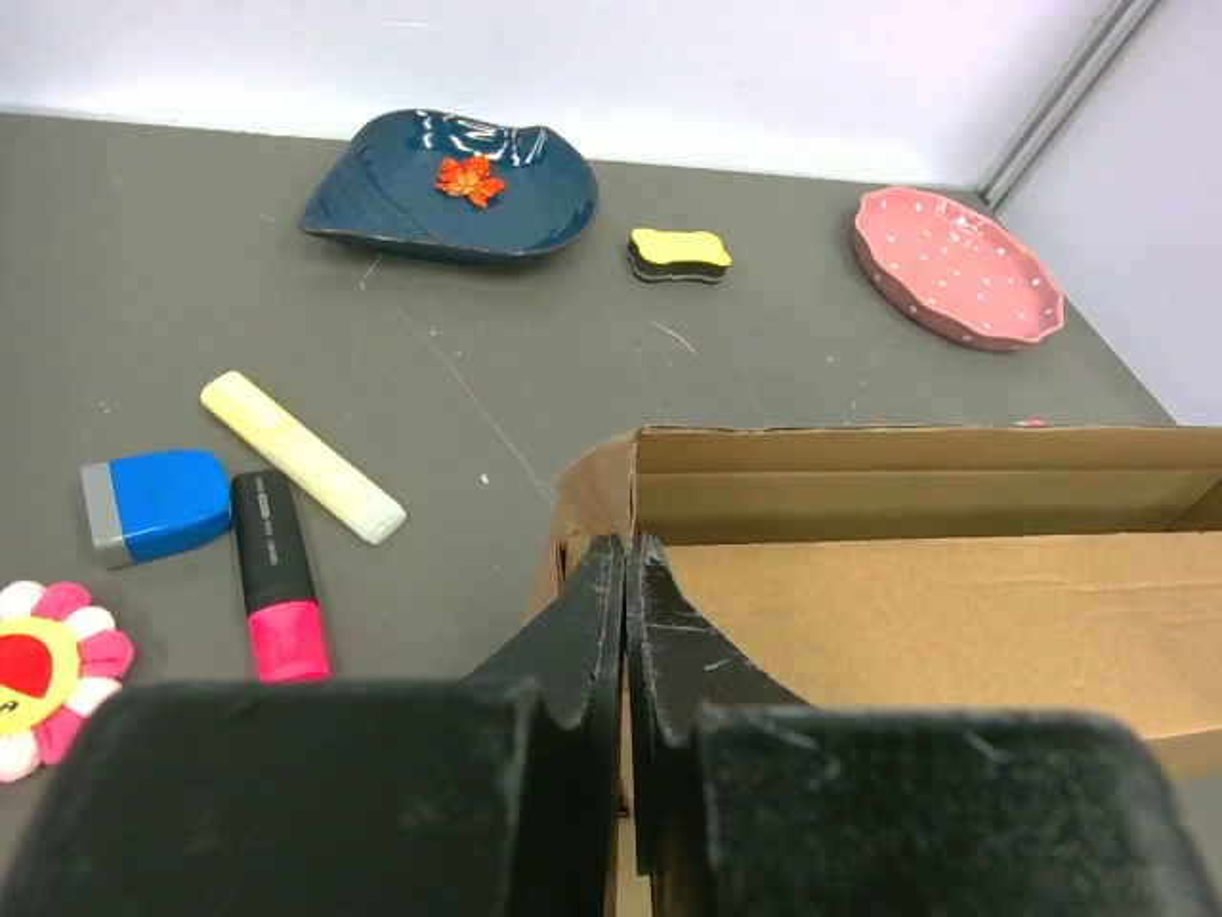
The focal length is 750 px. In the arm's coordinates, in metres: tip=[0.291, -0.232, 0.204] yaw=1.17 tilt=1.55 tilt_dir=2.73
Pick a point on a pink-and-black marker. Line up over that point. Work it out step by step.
Pink-and-black marker: at (277, 583)
Going straight down, the gripper lands at: (625, 556)
Error right in the image ≈ -0.101 m
Error up in the image ≈ 0.076 m (as if seen from straight overhead; perspective puts the point's pixel below the landing spot)
Image right, in the arm's axes = (cos(yaw), sin(yaw)) = (cos(1.17), sin(1.17)) = (0.390, 0.921)
Image up, in the arm's axes = (-sin(yaw), cos(yaw)) = (-0.921, 0.390)
Move = error right * image right + error up * image up = -0.101 * (0.390, 0.921) + 0.076 * (-0.921, 0.390) = (-0.109, -0.063) m
Target = tip + move = (0.291, -0.232) + (-0.109, -0.063) = (0.182, -0.295) m
Length of the move = sqrt((-0.109)^2 + (-0.063)^2) = 0.126 m
Lined up before moving (within 0.02 m)? 0.126 >= 0.02, so no
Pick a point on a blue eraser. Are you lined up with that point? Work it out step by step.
Blue eraser: at (155, 505)
Going straight down, the gripper lands at: (625, 556)
Error right in the image ≈ -0.157 m
Error up in the image ≈ 0.101 m
Image right, in the arm's axes = (cos(yaw), sin(yaw)) = (cos(1.17), sin(1.17)) = (0.390, 0.921)
Image up, in the arm's axes = (-sin(yaw), cos(yaw)) = (-0.921, 0.390)
Move = error right * image right + error up * image up = -0.157 * (0.390, 0.921) + 0.101 * (-0.921, 0.390) = (-0.154, -0.105) m
Target = tip + move = (0.291, -0.232) + (-0.154, -0.105) = (0.137, -0.337) m
Length of the move = sqrt((-0.154)^2 + (-0.105)^2) = 0.186 m
Lined up (within 0.02 m)? 0.186 >= 0.02, so no
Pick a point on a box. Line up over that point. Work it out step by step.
Box: at (957, 564)
Going straight down, the gripper lands at: (625, 556)
Error right in the image ≈ 0.098 m
Error up in the image ≈ 0.026 m
Image right, in the arm's axes = (cos(yaw), sin(yaw)) = (cos(1.17), sin(1.17)) = (0.390, 0.921)
Image up, in the arm's axes = (-sin(yaw), cos(yaw)) = (-0.921, 0.390)
Move = error right * image right + error up * image up = 0.098 * (0.390, 0.921) + 0.026 * (-0.921, 0.390) = (0.014, 0.100) m
Target = tip + move = (0.291, -0.232) + (0.014, 0.100) = (0.305, -0.132) m
Length of the move = sqrt(0.014^2 + 0.100^2) = 0.101 m
Lined up before moving (within 0.02 m)? 0.101 >= 0.02, so no
